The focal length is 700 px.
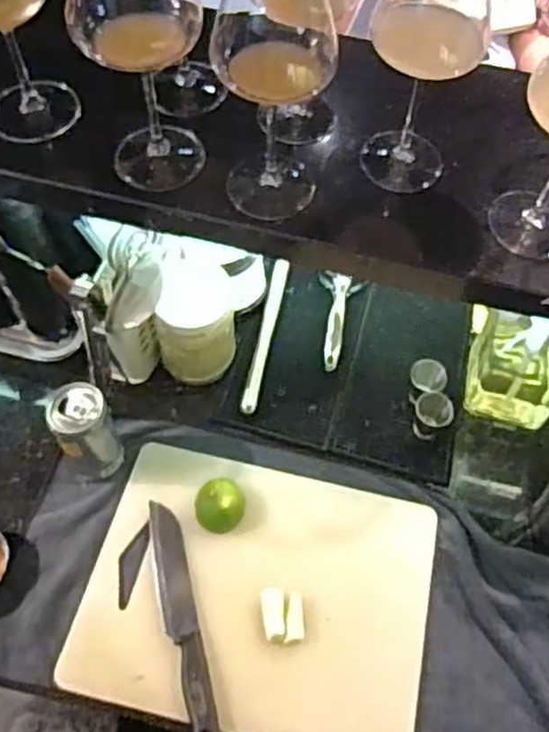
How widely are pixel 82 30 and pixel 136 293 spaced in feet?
0.959

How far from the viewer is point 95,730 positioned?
101.0cm

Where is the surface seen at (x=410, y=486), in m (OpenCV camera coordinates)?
(0.156, 0.130, 0.814)

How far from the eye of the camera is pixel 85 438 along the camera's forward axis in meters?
0.717

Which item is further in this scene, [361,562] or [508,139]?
[361,562]

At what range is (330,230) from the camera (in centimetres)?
72.6

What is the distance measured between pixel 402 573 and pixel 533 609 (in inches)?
5.31

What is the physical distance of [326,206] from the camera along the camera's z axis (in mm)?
715

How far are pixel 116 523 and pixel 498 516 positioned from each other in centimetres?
54.3

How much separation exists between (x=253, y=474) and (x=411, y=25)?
20.25 inches

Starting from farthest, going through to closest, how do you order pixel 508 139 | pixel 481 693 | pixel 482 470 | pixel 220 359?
pixel 482 470 → pixel 220 359 → pixel 481 693 → pixel 508 139

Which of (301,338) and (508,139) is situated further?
(301,338)

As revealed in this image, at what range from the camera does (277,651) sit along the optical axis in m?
0.735

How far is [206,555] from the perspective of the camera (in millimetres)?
771

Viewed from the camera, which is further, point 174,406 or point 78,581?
point 174,406

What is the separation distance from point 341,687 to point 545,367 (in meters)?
0.394

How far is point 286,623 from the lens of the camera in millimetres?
737

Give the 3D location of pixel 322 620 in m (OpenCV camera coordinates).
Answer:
(0.051, 0.244, 0.747)

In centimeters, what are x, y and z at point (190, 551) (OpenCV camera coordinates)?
(-8.2, 18.2, 77.3)

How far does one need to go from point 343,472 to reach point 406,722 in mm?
241

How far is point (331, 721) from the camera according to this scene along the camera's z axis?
710 mm

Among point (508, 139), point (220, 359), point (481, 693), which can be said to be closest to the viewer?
point (508, 139)

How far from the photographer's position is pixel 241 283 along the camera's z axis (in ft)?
2.909
